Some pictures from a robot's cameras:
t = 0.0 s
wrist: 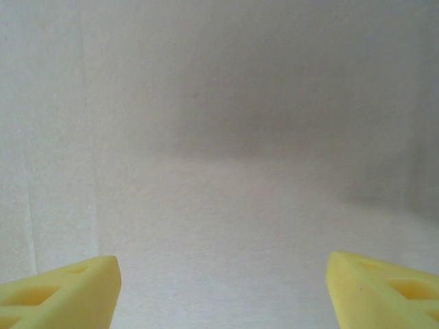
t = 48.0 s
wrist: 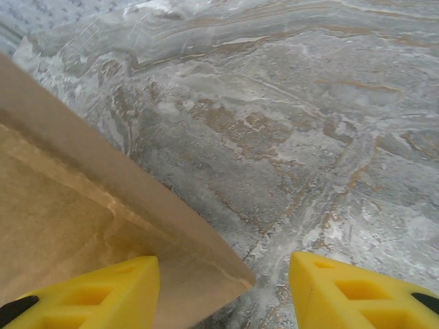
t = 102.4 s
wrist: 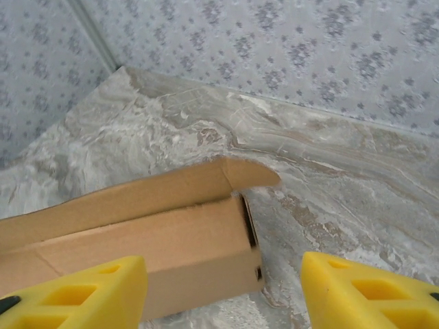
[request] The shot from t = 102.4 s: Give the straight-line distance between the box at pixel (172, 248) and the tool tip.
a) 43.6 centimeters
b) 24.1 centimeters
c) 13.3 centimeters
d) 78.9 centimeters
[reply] c)
